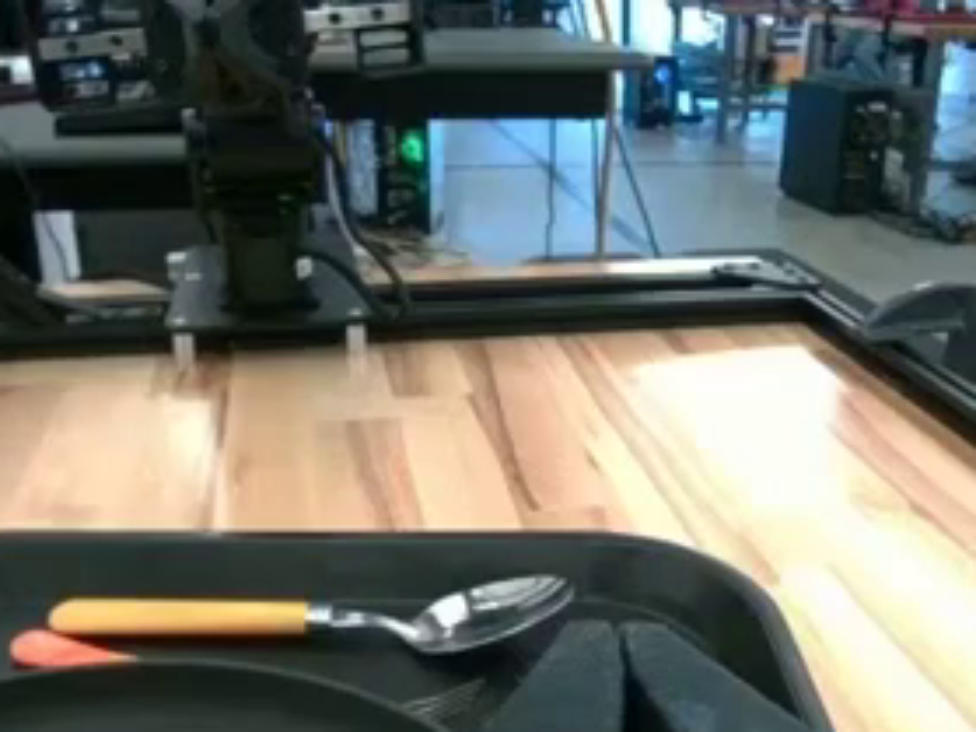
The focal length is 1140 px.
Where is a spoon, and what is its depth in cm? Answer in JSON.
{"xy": [501, 607], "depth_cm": 40.9}
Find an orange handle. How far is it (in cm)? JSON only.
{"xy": [89, 618], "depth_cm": 41.6}
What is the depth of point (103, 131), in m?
1.12
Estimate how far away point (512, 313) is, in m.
0.77
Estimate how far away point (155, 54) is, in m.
0.53
